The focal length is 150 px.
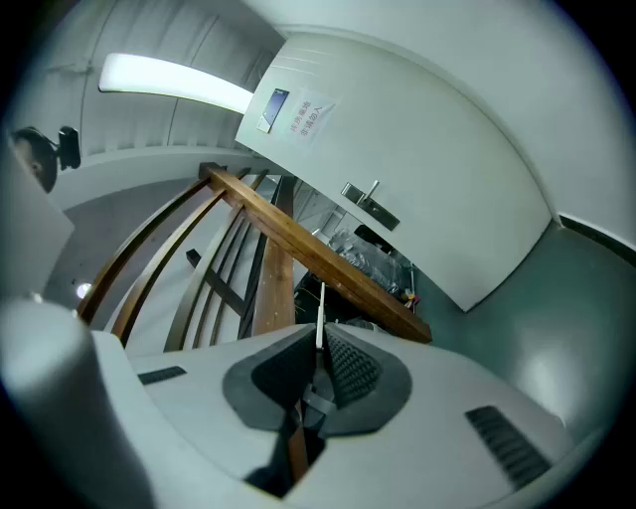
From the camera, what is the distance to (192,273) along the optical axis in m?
1.699

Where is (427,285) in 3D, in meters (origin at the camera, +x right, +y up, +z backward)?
(1.122, -0.345, -1.341)

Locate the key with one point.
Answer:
(321, 309)

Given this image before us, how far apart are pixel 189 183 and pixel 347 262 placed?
1.721 m

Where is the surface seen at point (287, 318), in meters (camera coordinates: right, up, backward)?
(-0.154, -0.321, -0.685)

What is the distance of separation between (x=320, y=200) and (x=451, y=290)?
4277 mm

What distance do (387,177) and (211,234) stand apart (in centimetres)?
270.1

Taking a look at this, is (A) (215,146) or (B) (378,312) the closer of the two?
(B) (378,312)

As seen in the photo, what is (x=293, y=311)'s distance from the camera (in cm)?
72.9

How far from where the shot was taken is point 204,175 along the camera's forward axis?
1.025m

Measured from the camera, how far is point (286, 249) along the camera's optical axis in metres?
1.008

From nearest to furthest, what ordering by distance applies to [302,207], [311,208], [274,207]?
[274,207]
[302,207]
[311,208]

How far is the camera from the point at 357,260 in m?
1.445

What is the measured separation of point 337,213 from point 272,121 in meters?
4.317

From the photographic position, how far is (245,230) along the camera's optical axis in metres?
2.850

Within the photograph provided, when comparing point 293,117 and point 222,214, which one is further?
point 222,214

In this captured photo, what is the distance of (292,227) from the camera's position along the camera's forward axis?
0.992 meters

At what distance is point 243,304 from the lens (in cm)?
176.4
